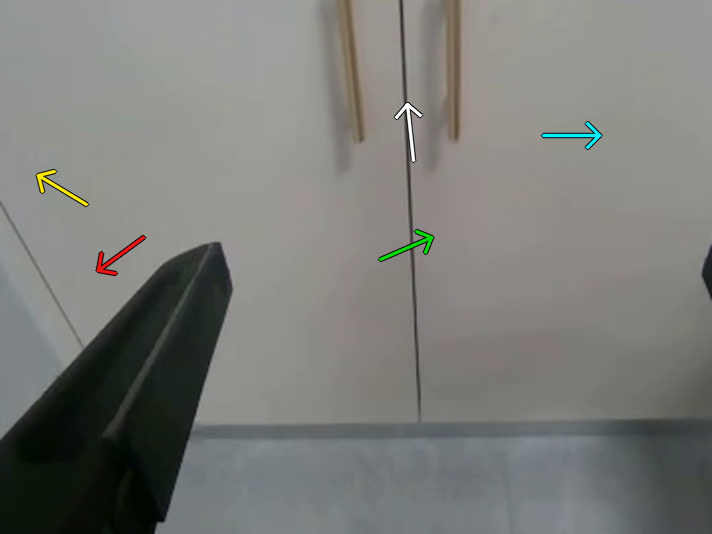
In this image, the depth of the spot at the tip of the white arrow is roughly 0.558 m.
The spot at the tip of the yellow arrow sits 0.634 m from the camera.
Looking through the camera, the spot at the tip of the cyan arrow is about 0.562 m away.
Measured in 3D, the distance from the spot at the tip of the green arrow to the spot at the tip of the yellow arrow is 0.381 m.
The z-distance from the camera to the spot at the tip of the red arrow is 0.710 m.
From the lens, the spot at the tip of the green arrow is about 0.653 m away.
